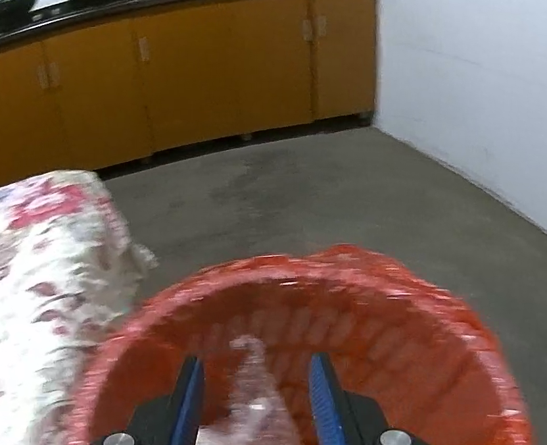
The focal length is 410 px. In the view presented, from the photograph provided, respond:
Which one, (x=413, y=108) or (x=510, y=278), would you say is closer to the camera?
(x=510, y=278)

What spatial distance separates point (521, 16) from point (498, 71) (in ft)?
0.803

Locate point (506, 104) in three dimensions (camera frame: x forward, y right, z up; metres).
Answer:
(1.276, 0.856, 0.453)

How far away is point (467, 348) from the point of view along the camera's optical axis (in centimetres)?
25.0

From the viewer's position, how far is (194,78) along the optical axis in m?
1.676

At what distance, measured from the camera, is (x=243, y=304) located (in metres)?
0.321

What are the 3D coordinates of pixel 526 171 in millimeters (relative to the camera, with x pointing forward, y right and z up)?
(1264, 921, 206)

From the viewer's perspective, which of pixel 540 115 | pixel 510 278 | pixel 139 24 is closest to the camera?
pixel 510 278

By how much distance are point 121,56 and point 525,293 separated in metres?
1.693

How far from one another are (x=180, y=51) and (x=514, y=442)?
1736 mm

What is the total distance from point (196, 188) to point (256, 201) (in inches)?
10.80

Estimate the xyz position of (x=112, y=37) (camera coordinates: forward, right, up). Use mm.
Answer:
(1456, -646, 778)

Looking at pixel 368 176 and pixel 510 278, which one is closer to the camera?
pixel 510 278

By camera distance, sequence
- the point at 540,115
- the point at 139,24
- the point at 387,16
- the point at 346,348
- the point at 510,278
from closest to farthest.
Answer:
the point at 346,348 → the point at 510,278 → the point at 540,115 → the point at 139,24 → the point at 387,16

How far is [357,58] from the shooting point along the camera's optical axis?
190.1 cm

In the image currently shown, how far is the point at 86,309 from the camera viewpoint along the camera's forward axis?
0.318 m

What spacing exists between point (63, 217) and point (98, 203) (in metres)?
0.081

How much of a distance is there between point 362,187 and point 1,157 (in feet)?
5.037

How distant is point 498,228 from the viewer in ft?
4.156

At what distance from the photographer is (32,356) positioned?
246mm

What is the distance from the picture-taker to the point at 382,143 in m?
1.926

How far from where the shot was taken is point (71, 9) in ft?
5.027

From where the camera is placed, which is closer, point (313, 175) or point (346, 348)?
point (346, 348)
